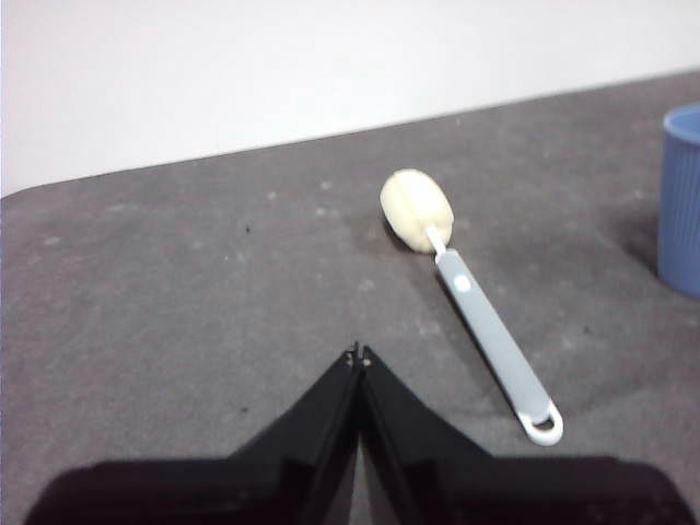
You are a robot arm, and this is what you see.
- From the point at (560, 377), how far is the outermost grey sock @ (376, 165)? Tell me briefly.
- I don't see the outermost grey sock anywhere in the frame.
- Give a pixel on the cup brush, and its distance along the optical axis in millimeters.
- (473, 303), 329 millimetres
